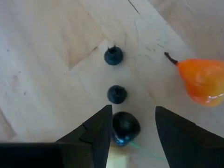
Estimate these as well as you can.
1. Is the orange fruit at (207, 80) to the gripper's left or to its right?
right
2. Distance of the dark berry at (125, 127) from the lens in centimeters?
11.2 centimetres
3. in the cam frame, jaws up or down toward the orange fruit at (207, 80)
up
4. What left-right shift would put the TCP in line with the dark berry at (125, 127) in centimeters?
left: 0.6 centimetres
